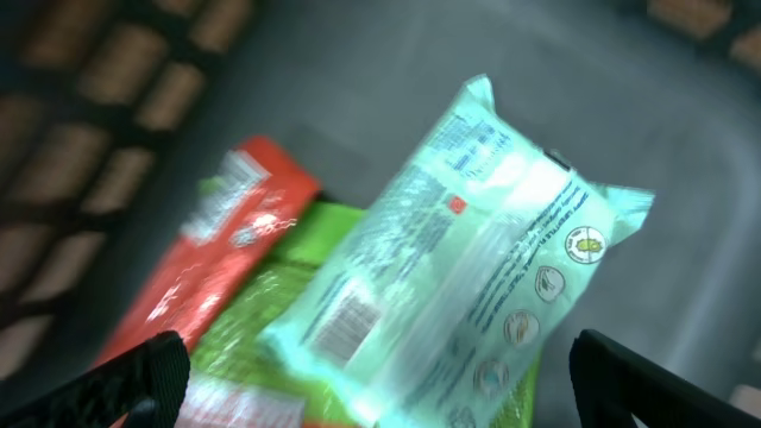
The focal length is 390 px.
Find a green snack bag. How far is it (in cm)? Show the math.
Position in the image: (450, 281)
Edges: (372, 207), (544, 338)
Size in the image = √((544 - 372)² + (338 - 207)²) = 216 px
Real size ≈ 7.7 cm
Distance from the camera = focal length · real size / size in the image = 390 · 7.7 / 216 = 13.9 cm
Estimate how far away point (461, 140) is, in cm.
14.1
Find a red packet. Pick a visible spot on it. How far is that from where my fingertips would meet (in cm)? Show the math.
Where the fingertips would meet: at (378, 351), depth ≈ 9.5 cm
Red packet: at (244, 215), depth ≈ 13.7 cm
Forward = object depth - fingertip depth = 13.7 - 9.5 = 4.2 cm
Right of the fingertips ≈ -4.8 cm
Down from the fingertips ≈ -3.3 cm
Total distance = √(forward² + right² + down²) = √(4.2² + (-4.8)² + (-3.3)²) = 7.2 cm
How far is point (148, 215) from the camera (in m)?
0.16
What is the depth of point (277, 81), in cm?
16.9
